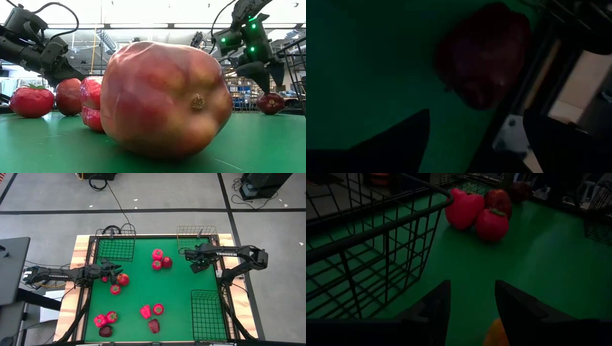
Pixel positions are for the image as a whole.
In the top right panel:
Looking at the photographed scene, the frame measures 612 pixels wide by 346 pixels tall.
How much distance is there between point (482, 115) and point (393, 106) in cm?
10.5

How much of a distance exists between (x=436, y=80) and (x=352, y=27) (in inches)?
3.33

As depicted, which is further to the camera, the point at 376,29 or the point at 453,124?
the point at 453,124

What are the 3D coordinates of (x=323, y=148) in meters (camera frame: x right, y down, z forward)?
(-0.130, 0.059, 0.159)

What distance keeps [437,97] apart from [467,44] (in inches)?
2.83

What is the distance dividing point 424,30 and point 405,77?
0.049m

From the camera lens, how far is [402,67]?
0.157 m

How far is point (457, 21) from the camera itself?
157 millimetres

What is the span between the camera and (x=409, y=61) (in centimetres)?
15.7

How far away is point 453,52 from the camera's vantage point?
0.432 ft

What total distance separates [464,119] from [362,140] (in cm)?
11.1

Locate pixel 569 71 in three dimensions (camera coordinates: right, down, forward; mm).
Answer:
(146, -19, 213)

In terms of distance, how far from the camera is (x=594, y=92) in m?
0.266

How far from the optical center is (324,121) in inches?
5.97

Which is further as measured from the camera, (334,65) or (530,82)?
(530,82)

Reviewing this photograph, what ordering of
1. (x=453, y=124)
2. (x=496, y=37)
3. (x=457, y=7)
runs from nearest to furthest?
(x=496, y=37) < (x=457, y=7) < (x=453, y=124)

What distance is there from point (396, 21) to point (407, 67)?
0.134 ft

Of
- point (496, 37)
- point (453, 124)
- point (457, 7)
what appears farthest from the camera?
point (453, 124)

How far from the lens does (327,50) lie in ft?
0.440

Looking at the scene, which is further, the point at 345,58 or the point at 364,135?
the point at 364,135

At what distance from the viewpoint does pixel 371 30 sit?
0.139 metres

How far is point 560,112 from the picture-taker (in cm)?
25.3

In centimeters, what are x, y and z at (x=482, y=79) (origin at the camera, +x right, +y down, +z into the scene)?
(1.9, -0.5, 13.5)
